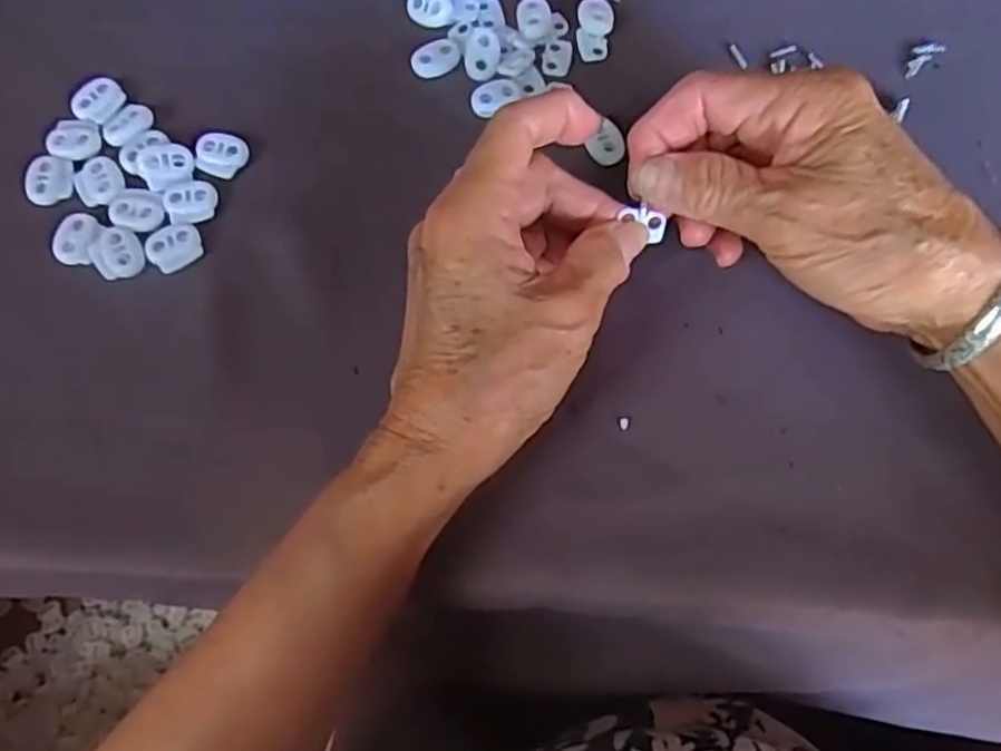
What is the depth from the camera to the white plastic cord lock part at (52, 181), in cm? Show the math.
Edge pixels: (48, 154), (48, 206)
Real size parallel to the image plane ≈ 2.2 cm
Size in pixels = 206 − 154 = 52 px
Focal length ≈ 770 px
Distance from the camera = focal length × real size / size in pixels = 770 × 2.2 / 52 = 32.6 cm
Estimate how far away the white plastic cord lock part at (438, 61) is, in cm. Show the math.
Edge pixels: (413, 70), (459, 47)
Real size parallel to the image plane ≈ 2.3 cm
Size in pixels = √((459 − 413)² + (70 − 47)²) = 51 px
Distance from the camera = focal length × real size / size in pixels = 770 × 2.3 / 51 = 34.7 cm
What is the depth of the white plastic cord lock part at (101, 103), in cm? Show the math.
Edge pixels: (78, 119), (116, 81)
Real size parallel to the image plane ≈ 2.3 cm
Size in pixels = √((116 − 78)² + (119 − 81)²) = 54 px
Distance from the camera = focal length × real size / size in pixels = 770 × 2.3 / 54 = 32.8 cm
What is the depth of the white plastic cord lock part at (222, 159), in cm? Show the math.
Edge pixels: (195, 155), (250, 155)
Real size parallel to the image plane ≈ 2.4 cm
Size in pixels = 250 − 195 = 55 px
Distance from the camera = focal length × real size / size in pixels = 770 × 2.4 / 55 = 33.6 cm
